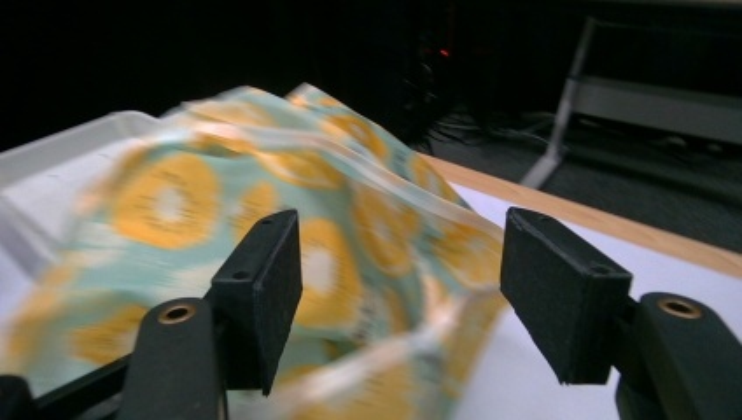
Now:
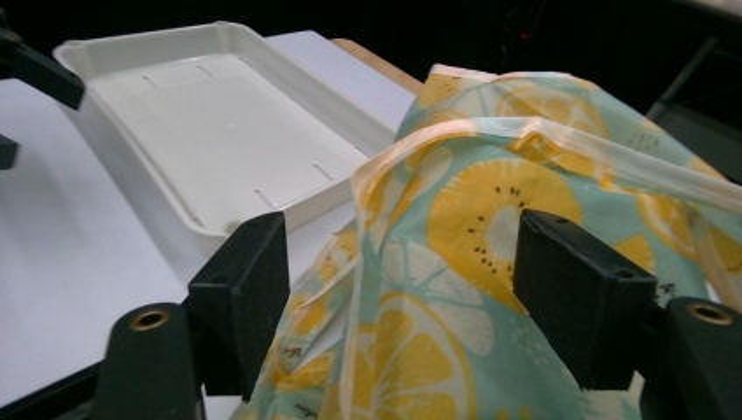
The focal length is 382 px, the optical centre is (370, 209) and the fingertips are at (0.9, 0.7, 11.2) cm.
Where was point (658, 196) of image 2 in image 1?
[283, 154]
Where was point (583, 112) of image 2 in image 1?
[253, 112]
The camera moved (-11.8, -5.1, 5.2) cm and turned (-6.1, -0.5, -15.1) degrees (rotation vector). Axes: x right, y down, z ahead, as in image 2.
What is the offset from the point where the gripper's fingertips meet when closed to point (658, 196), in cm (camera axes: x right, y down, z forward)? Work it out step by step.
Match in image 1: (283, 154)
Lens distortion: small
Corrected for the turn = (283, 154) rotated by (6.1, 0.5, 15.1) degrees = (308, 91)
Parallax in x = 308 - 658 = -350 px
Pixels from centre = 308 - 370 = -62 px
Depth = (focal length × move right - pixels from centre × move ahead) / parallax = (382 × (-11.8) - (-62) × 5.2) / (-350) = (-4507.6 - (-322.4)) / (-350) = -4185.2 / (-350) = 12.0 cm
Right of the camera ≈ 9.2 cm
Down from the camera ≈ -0.4 cm
From the fingertips = (right, down, depth) - fingertips = (9.2, -0.4, 12.0) - (0.9, 0.7, 11.2) = (8.3, -1.1, 0.8) cm
If I closed now, would that point be between the fingertips? no
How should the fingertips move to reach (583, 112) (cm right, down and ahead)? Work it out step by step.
Match in image 1: (253, 112)
Lens distortion: small
Corrected for the turn = (253, 112) rotated by (6.1, 0.5, 15.1) degrees = (288, 40)
Parallax in x = 288 - 583 = -295 px
Pixels from centre = 288 - 370 = -82 px
Depth = (focal length × move right - pixels from centre × move ahead) / parallax = (382 × (-11.8) - (-82) × 5.2) / (-295) = (-4507.6 - (-426.4)) / (-295) = -4081.2 / (-295) = 13.8 cm
Right of the camera = (x - centre x) × depth / focal length = (583 - 370) × 13.8 / 382 = 7.7 cm
Down from the camera = (y - centre y) × depth / focal length = (112 - 209) × 13.8 / 382 = -3.5 cm
From the fingertips = (right, down, depth) - fingertips = (7.7, -3.5, 13.8) - (0.9, 0.7, 11.2) = (6.8, -4.2, 2.6) cm
If I closed now, would that point be between the fingertips? no
